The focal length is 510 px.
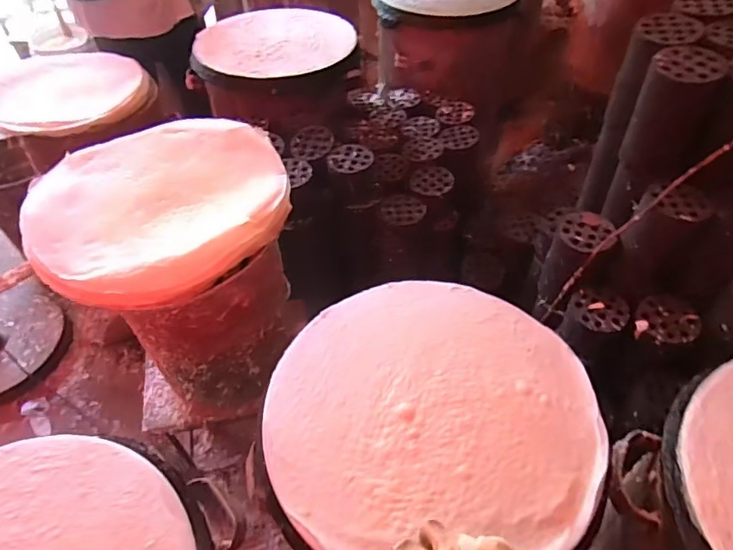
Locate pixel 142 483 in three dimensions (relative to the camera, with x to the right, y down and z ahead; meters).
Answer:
(-0.235, 0.219, 0.533)

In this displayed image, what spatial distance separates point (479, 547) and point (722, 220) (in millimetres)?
687

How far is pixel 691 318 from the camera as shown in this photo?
2.881 ft

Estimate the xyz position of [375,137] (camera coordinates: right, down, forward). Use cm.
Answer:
(2.1, -34.0, 125.8)

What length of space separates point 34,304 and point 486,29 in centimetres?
159.0

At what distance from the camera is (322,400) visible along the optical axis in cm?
59.3

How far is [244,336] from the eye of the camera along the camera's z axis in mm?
855

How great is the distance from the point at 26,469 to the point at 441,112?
1.13 m

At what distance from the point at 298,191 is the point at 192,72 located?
1.586 feet

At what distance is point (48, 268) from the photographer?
677 mm

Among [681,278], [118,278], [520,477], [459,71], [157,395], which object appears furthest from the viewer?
[459,71]

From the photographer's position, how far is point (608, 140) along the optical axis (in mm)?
944

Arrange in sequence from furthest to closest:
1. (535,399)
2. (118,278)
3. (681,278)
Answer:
(681,278) → (118,278) → (535,399)

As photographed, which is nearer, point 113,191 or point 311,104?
point 113,191

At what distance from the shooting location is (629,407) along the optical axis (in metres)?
0.93

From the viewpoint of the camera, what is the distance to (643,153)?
0.84m

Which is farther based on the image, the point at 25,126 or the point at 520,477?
the point at 25,126

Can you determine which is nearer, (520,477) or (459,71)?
(520,477)

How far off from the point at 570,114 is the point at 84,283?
5.547 ft

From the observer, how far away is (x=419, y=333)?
2.129 ft

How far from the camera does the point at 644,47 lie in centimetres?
80.2

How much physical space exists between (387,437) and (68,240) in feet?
1.69

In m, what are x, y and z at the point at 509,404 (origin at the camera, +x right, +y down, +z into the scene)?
(0.165, 0.149, 0.584)
